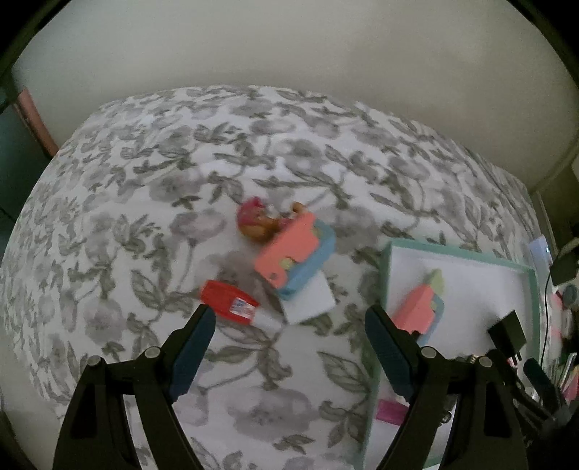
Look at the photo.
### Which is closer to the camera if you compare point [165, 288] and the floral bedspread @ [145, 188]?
Looks like point [165, 288].

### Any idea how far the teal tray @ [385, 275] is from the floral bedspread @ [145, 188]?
Roughly 0.294 m.

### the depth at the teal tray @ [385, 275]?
0.184 m, roughly.

